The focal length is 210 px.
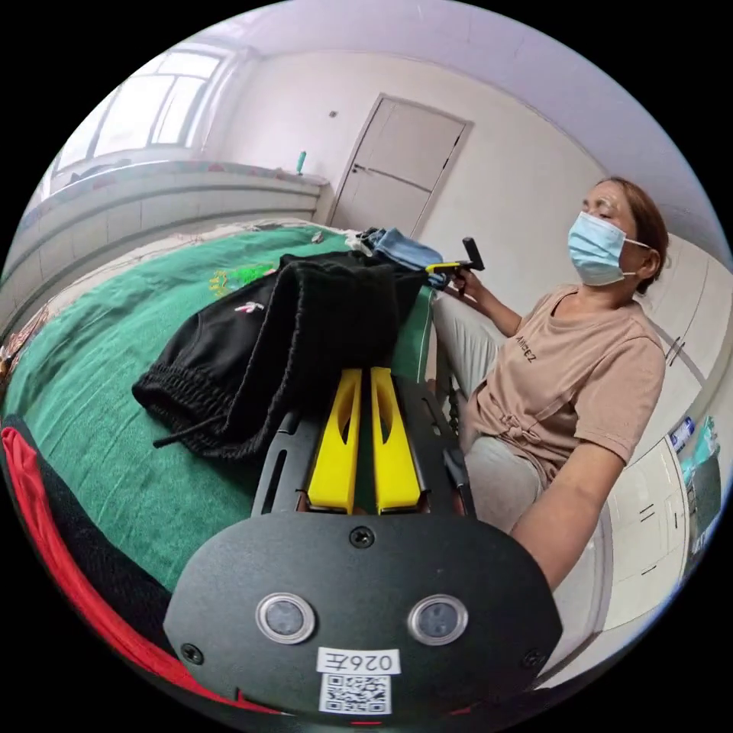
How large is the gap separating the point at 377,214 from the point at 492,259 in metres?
1.580

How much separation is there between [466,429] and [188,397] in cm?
63.4

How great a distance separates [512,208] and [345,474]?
3.156 metres

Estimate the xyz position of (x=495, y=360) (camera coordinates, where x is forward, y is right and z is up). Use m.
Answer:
(0.631, 0.412, 0.041)

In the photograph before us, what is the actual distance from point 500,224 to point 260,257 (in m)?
2.773

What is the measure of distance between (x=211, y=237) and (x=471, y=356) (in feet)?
3.537

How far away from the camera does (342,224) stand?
8.184 ft

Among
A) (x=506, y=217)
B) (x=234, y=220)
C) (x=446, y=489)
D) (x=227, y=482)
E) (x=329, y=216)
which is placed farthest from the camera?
(x=329, y=216)

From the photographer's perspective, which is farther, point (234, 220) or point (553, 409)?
point (234, 220)

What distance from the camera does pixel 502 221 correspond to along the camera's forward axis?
191.6 centimetres

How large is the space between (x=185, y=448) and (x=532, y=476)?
2.010ft

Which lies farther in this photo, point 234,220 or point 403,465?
point 234,220

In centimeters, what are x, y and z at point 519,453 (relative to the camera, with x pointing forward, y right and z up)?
(40.5, 34.7, -18.6)

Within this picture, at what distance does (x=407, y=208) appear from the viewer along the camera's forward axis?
7.265 ft

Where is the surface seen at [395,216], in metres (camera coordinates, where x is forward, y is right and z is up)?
(2.315, 0.327, 2.009)

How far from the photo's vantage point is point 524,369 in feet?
1.438

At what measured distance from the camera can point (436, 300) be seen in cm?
76.3

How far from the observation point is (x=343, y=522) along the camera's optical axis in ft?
0.162

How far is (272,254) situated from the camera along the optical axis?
63.5cm

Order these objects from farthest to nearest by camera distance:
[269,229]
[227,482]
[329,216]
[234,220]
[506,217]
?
[329,216] → [506,217] → [234,220] → [269,229] → [227,482]

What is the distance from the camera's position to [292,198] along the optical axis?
1.868 metres

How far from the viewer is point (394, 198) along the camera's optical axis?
7.095 feet
